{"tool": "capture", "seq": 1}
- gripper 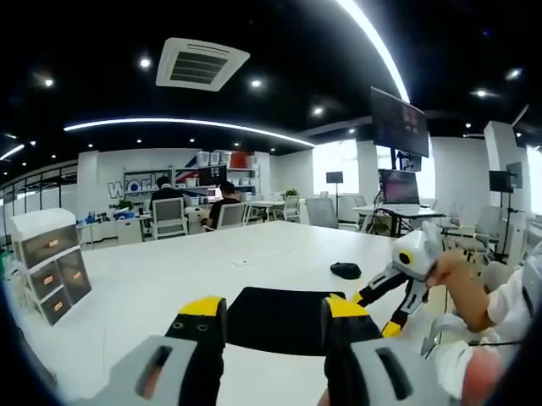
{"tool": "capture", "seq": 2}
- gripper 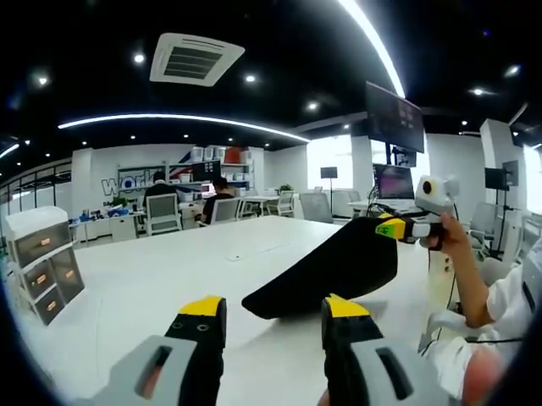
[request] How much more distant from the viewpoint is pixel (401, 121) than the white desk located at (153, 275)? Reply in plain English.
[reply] With the white desk located at (153, 275) set to zero depth, pixel (401, 121) sits at 1.1 feet.
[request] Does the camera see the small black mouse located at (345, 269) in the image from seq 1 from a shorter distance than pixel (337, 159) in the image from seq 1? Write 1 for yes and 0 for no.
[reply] 1
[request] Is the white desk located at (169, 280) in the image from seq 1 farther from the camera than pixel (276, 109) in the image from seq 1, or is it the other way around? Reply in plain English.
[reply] Between the white desk located at (169, 280) in the image from seq 1 and pixel (276, 109) in the image from seq 1, the object deeper in the scene is pixel (276, 109) in the image from seq 1.
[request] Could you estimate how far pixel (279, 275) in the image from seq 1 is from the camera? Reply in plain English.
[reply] Pixel (279, 275) in the image from seq 1 is at a depth of 1.7 feet.
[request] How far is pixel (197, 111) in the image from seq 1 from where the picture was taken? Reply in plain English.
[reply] Pixel (197, 111) in the image from seq 1 appears at a camera distance of 10.5 feet.
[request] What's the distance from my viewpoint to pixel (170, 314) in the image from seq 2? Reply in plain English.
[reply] The depth of pixel (170, 314) in the image from seq 2 is 0.9 feet.
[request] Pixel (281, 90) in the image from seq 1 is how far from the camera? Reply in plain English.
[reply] The distance between the lens and pixel (281, 90) in the image from seq 1 is 9.1 feet.
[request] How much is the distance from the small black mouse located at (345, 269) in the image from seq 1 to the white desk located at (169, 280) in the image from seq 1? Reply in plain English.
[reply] The distance separating the small black mouse located at (345, 269) in the image from seq 1 and the white desk located at (169, 280) in the image from seq 1 is roughly 1.8 feet.
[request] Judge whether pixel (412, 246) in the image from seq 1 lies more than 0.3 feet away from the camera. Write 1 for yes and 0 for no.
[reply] 1
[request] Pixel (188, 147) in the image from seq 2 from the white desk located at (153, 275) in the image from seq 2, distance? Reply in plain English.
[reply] A string stretched from pixel (188, 147) in the image from seq 2 to the white desk located at (153, 275) in the image from seq 2 would measure 18.4 feet.
